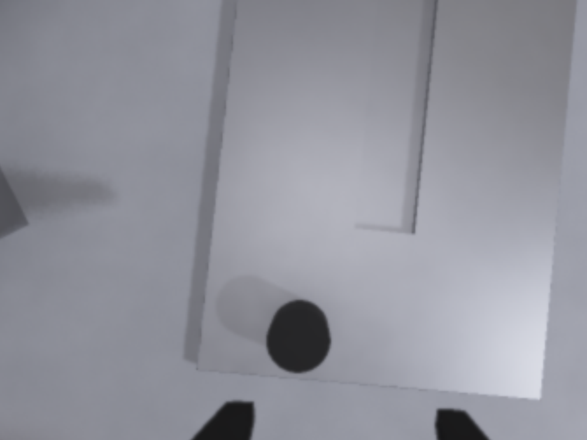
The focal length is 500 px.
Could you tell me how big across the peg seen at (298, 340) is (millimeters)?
Roughly 26 mm
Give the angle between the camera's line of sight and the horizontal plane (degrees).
Roughly 88°
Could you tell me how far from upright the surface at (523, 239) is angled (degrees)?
Roughly 90°
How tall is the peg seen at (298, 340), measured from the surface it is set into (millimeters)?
Roughly 24 mm
